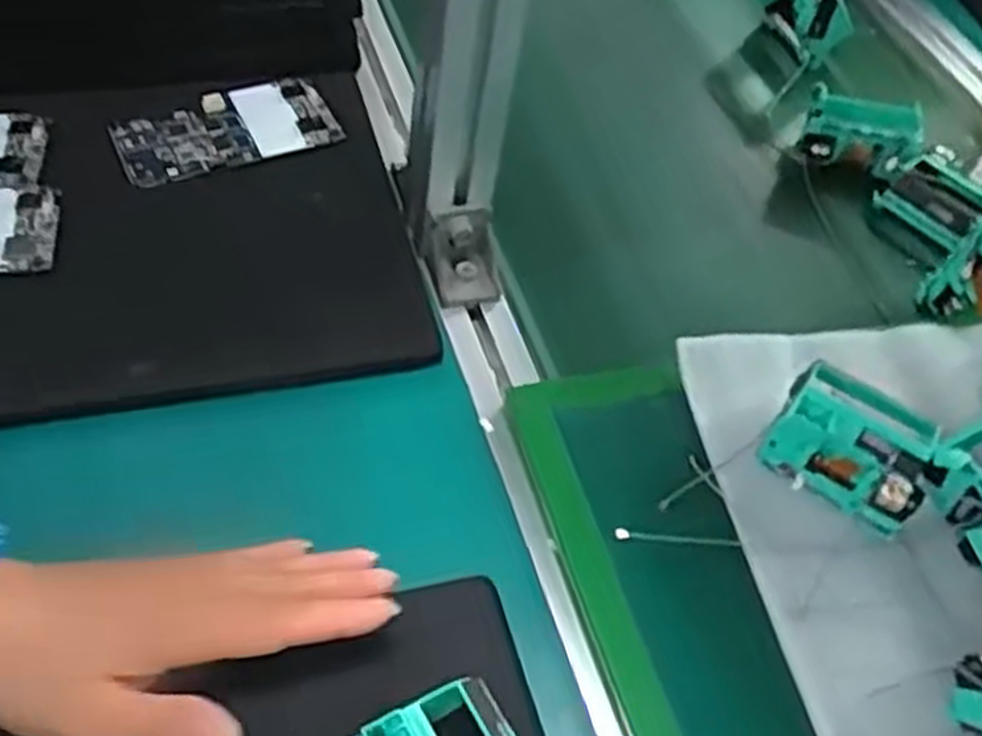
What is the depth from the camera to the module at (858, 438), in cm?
45.1
